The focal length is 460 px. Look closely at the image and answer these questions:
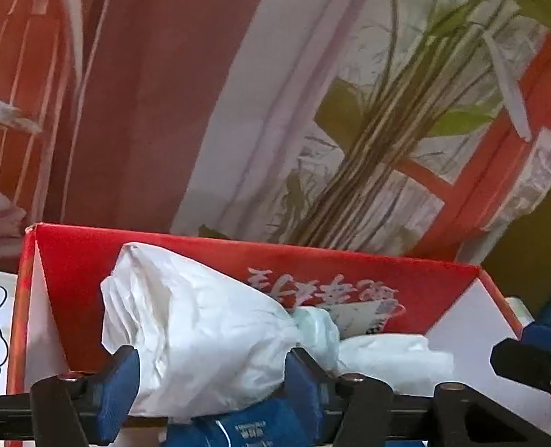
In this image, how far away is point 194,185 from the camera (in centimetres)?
39.2

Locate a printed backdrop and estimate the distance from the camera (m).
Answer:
[218, 21], 0.297 m

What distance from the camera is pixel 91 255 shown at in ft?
0.620

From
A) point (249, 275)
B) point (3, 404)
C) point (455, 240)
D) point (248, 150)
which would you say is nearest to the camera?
point (3, 404)

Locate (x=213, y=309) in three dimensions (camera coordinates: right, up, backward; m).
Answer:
(-0.025, -0.036, -0.183)

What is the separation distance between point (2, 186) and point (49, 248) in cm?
19.7

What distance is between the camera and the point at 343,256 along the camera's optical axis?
244 millimetres

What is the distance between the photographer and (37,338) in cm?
15.3

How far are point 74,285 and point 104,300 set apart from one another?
0.77 inches

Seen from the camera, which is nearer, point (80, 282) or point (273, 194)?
point (80, 282)

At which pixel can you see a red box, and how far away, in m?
(339, 258), 0.243 m

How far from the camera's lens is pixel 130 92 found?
312 millimetres

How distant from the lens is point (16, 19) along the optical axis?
0.809 ft

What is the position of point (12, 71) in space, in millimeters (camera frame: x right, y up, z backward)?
(-184, 113, -268)

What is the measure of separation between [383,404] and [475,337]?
0.234m

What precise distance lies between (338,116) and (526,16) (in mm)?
213

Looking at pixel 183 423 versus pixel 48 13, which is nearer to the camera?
pixel 183 423

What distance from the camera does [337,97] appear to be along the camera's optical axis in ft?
1.224

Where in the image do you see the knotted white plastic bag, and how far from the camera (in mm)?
(205, 338), 174 mm

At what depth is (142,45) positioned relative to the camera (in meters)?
0.291
